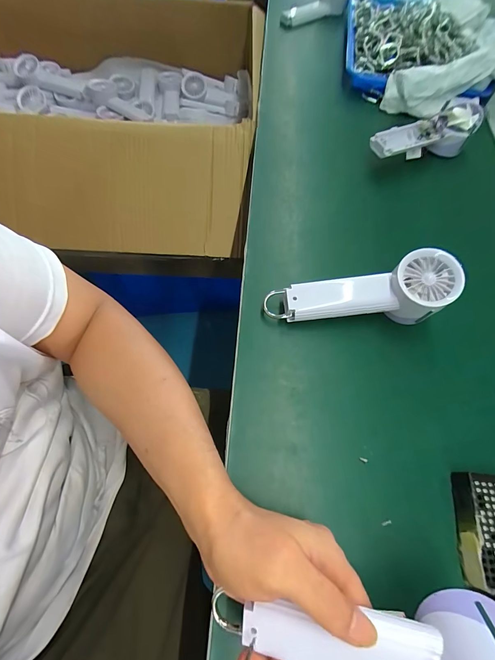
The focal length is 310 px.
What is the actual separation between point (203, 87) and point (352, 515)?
0.957 meters

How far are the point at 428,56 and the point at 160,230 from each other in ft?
1.866

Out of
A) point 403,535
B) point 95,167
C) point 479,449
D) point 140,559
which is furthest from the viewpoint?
point 95,167

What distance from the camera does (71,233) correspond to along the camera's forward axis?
671mm

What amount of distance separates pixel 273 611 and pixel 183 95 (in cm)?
98.0

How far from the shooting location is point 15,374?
260 mm

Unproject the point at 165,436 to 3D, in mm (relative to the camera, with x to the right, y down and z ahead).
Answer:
(-69, 91, 252)

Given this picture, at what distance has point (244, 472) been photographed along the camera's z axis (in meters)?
0.277

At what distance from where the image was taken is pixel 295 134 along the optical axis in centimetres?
50.2

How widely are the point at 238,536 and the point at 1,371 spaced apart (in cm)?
22.1

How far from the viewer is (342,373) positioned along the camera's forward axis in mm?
324

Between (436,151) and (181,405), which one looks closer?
(181,405)

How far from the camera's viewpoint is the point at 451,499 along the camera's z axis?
0.273 meters

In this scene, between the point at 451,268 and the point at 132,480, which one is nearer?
the point at 451,268

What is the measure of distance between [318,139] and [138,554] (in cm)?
63.4

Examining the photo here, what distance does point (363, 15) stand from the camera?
2.030 feet

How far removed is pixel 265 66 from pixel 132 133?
0.314 m

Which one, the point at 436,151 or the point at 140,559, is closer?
the point at 140,559

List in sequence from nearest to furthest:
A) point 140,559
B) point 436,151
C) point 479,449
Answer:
point 479,449
point 140,559
point 436,151

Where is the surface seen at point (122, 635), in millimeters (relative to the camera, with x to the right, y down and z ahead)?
(-139, 338, 317)

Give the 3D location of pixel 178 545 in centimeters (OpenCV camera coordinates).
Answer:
(-8.7, 27.0, 36.6)

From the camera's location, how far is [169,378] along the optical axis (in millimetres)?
290

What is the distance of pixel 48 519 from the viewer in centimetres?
28.1
